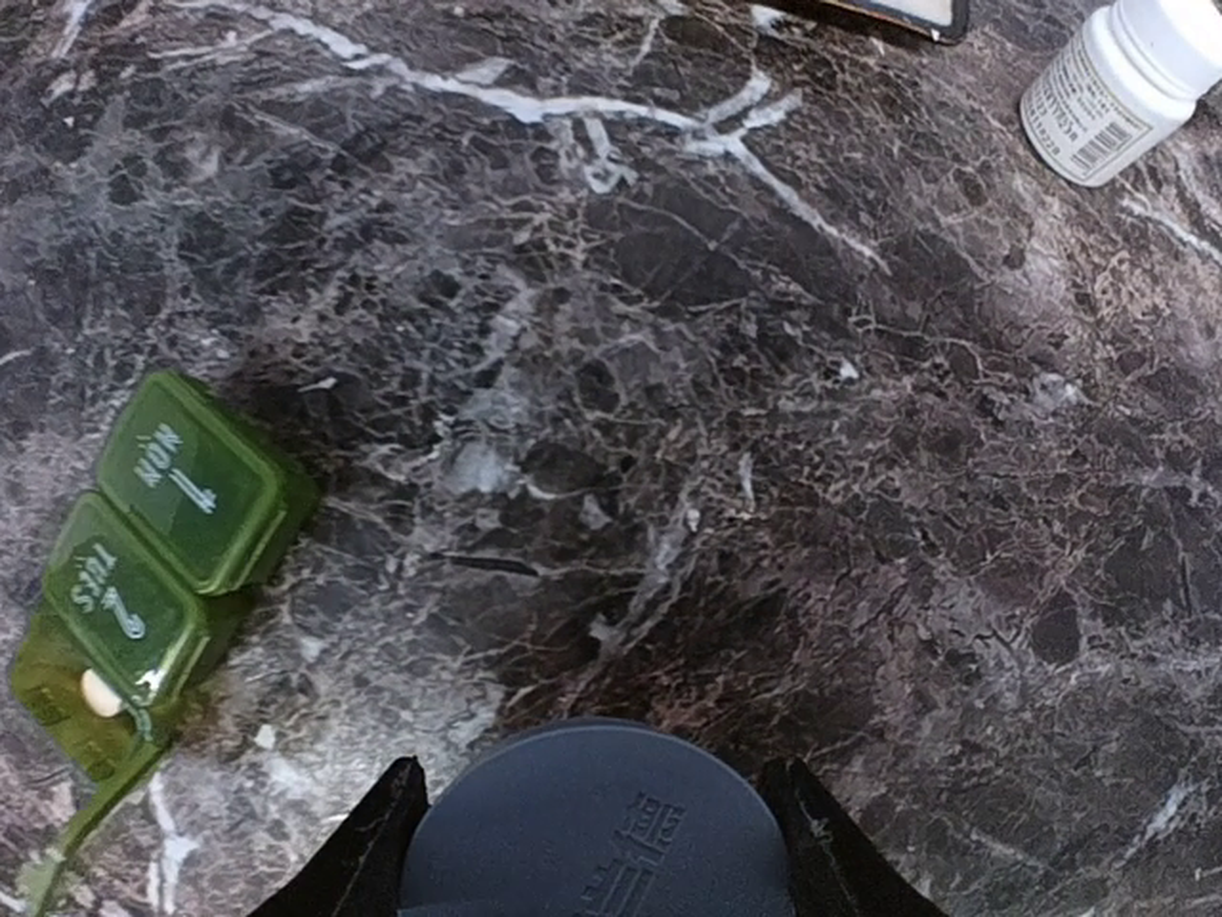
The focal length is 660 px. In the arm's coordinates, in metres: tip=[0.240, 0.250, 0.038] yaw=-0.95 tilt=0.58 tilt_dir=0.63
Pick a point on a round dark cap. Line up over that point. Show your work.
Round dark cap: at (594, 851)
Going straight down, the gripper lands at: (595, 791)
Gap right in the image ≈ -0.001 m
Gap up in the image ≈ -0.001 m
Image right, in the arm's axes = (cos(yaw), sin(yaw)) = (cos(-0.95), sin(-0.95)) = (0.582, -0.813)
Image up, in the arm's axes = (-sin(yaw), cos(yaw)) = (0.813, 0.582)
Move = gap right × image right + gap up × image up = -0.001 × (0.582, -0.813) + (-0.001) × (0.813, 0.582) = (-0.001, 0.000) m
Target = tip + move = (0.240, 0.250) + (-0.001, 0.000) = (0.239, 0.250) m
Length of the move = √((-0.001)² + 0.000²) = 0.001 m
Lined up before moving (within 0.02 m)? 0.001 < 0.02, so yes
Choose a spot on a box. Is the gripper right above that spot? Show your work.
Box: at (144, 554)
Going straight down, the gripper lands at: (595, 791)
Gap right in the image ≈ -0.085 m
Gap up in the image ≈ 0.036 m
Image right, in the arm's axes = (cos(yaw), sin(yaw)) = (cos(-0.95), sin(-0.95)) = (0.582, -0.813)
Image up, in the arm's axes = (-sin(yaw), cos(yaw)) = (0.813, 0.582)
Move = gap right × image right + gap up × image up = -0.085 × (0.582, -0.813) + 0.036 × (0.813, 0.582) = (-0.020, 0.090) m
Target = tip + move = (0.240, 0.250) + (-0.020, 0.090) = (0.220, 0.340) m
Length of the move = √((-0.020)² + 0.090²) = 0.092 m
Lined up (within 0.02 m)? 0.092 ≥ 0.02, so no
